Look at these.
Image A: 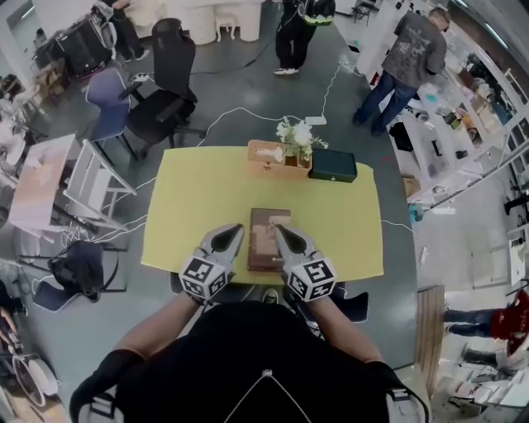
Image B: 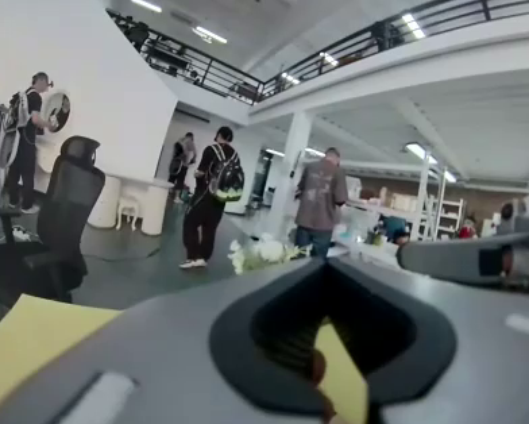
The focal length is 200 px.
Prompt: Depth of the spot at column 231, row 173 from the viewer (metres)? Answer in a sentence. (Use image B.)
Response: The camera sees the spot at column 231, row 173 at a depth of 2.12 metres.

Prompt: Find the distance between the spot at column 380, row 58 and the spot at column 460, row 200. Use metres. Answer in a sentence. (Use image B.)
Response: The spot at column 460, row 200 lies at a distance from the spot at column 380, row 58 of about 5.63 metres.

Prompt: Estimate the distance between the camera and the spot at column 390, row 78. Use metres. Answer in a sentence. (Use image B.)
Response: Along the camera's viewing axis, the spot at column 390, row 78 is 1.48 metres out.

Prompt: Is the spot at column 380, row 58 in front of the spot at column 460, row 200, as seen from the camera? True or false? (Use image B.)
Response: true

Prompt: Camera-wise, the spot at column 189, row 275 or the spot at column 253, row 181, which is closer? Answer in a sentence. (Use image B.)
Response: Out of the spot at column 189, row 275 and the spot at column 253, row 181, closest to the camera is the spot at column 189, row 275.

